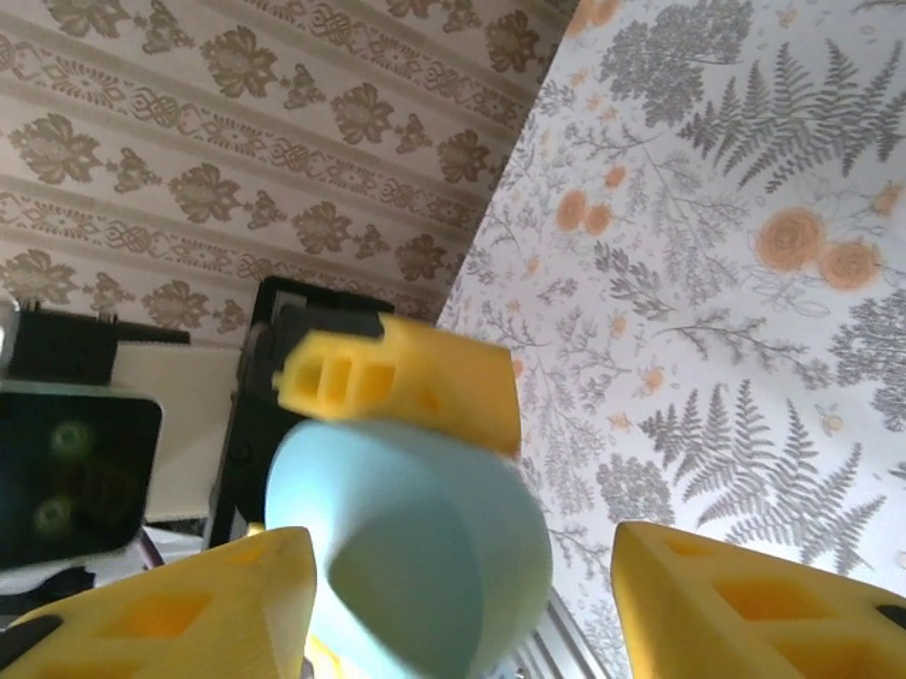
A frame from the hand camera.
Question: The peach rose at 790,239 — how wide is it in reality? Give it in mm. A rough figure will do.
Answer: 38 mm.

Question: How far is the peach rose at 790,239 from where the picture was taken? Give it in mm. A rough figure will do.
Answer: 346 mm.

